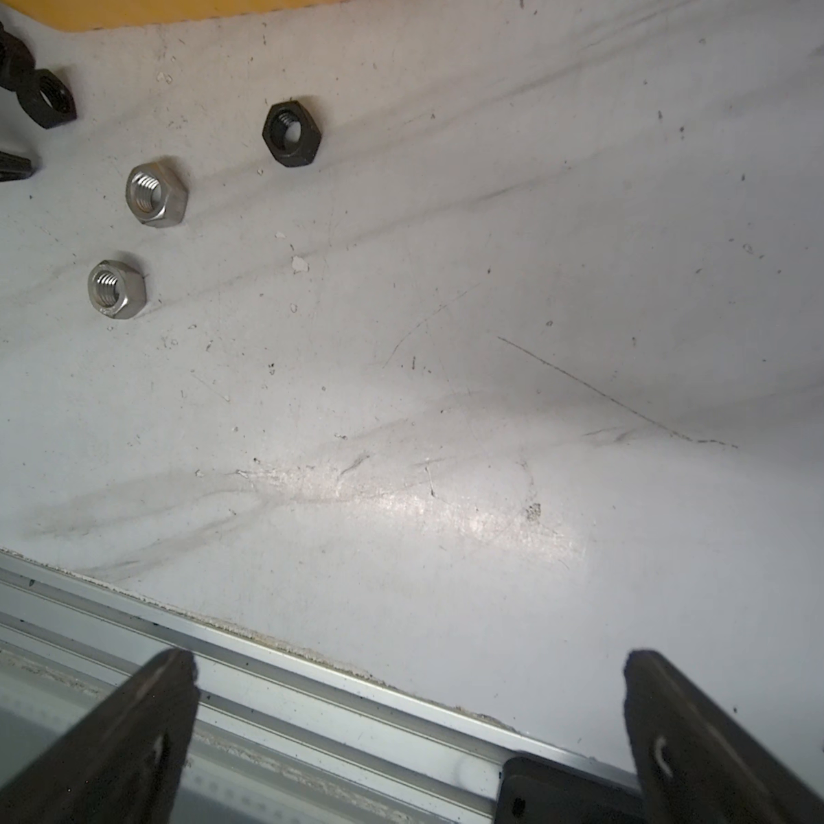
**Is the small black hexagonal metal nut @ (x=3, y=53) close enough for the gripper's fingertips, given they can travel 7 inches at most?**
no

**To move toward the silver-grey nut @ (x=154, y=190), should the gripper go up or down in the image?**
up

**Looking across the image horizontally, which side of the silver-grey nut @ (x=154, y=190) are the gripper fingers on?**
right

